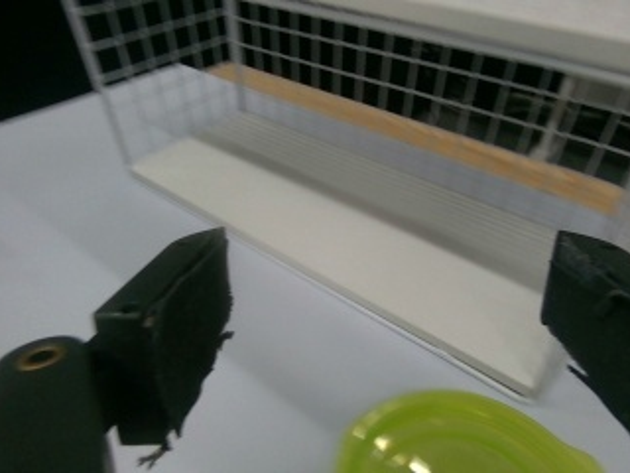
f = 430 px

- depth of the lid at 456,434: 224 mm
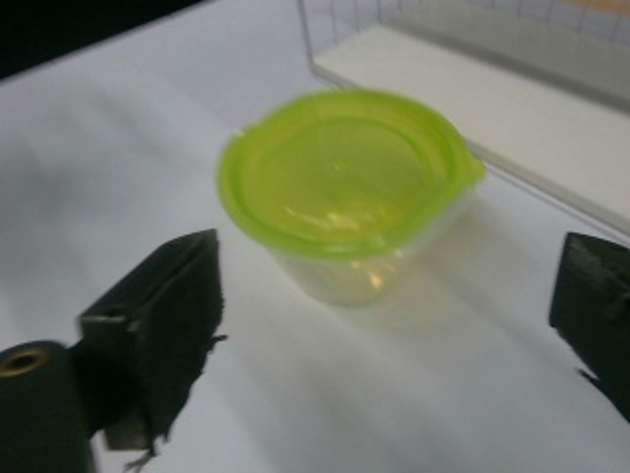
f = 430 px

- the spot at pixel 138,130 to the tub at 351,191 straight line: 219 mm
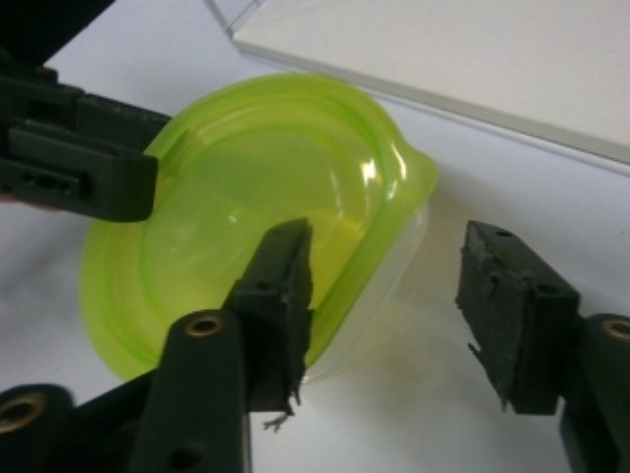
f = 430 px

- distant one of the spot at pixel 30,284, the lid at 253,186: the spot at pixel 30,284
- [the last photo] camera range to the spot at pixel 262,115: 134 mm
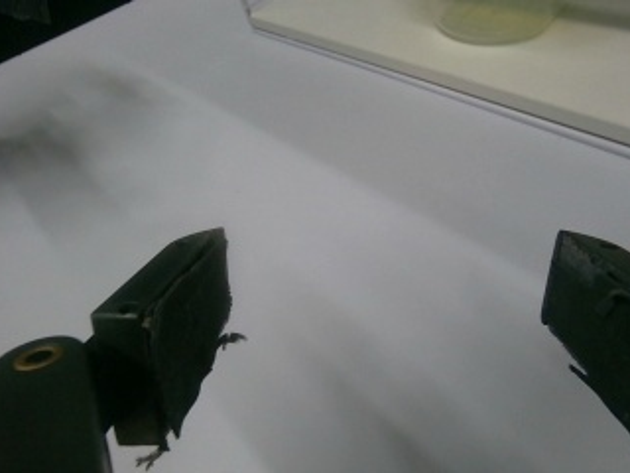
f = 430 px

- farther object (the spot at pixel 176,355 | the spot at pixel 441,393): the spot at pixel 441,393
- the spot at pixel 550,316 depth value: 83 mm
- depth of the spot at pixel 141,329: 64 mm
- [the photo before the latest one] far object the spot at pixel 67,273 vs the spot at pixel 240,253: the spot at pixel 67,273
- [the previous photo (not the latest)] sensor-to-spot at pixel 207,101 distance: 141 mm
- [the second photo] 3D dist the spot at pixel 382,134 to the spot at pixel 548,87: 151 mm
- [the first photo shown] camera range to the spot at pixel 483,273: 308 mm
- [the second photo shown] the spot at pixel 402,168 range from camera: 182 mm
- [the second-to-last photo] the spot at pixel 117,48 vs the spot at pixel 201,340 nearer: the spot at pixel 201,340
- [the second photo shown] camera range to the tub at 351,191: 183 mm
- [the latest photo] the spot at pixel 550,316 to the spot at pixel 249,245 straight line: 152 mm
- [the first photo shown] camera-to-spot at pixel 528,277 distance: 303 mm
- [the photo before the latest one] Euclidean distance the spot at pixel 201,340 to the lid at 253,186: 68 mm
